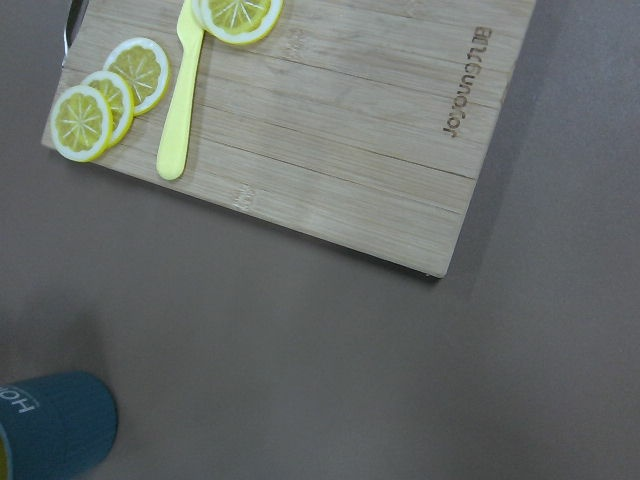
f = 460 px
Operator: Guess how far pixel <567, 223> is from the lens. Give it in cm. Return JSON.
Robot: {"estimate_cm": 27.9}
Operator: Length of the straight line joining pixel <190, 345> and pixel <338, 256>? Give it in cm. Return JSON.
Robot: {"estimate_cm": 12.9}
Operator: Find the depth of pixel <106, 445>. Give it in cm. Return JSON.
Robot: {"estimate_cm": 34.3}
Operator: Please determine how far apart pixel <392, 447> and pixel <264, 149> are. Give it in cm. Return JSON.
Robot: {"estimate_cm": 21.5}
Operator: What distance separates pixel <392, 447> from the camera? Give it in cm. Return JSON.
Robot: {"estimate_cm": 29.9}
